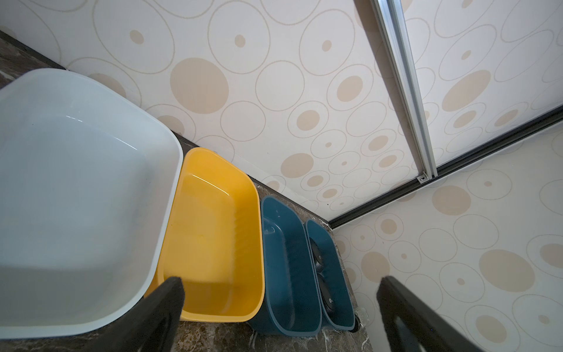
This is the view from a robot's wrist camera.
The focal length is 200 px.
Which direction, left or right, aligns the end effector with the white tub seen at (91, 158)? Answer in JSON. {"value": "left"}
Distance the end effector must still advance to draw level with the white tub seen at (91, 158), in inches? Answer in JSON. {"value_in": 7.0}
